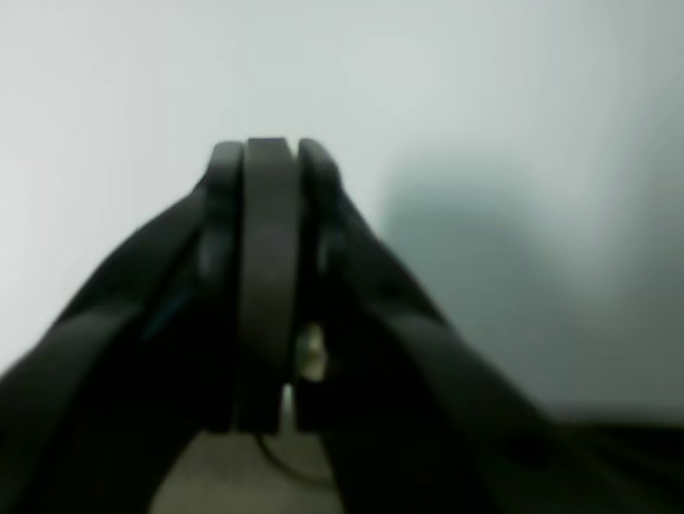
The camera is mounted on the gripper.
checking depth order, the surface at x=288, y=305 or the surface at x=658, y=390 nearer the camera?
The surface at x=288, y=305
Please tell me the depth of the surface at x=564, y=346 as seen from the camera. Use cm.
19.5 cm
How far back from the lens is the surface at x=491, y=317? Use cm.
19.2 cm
How far does the surface at x=439, y=206 sit from the surface at x=491, y=317? Use cm.
3.4 cm
i need the depth for the surface at x=176, y=121
Use cm.
18.0 cm
Work out how far the surface at x=439, y=206 is from the camera's viewpoint. Use cm.
19.0 cm
Tell me the distance from the camera to the surface at x=588, y=252. Use cm.
19.6 cm
The surface at x=176, y=121 from the surface at x=658, y=390, distance? Use cm.
15.3 cm
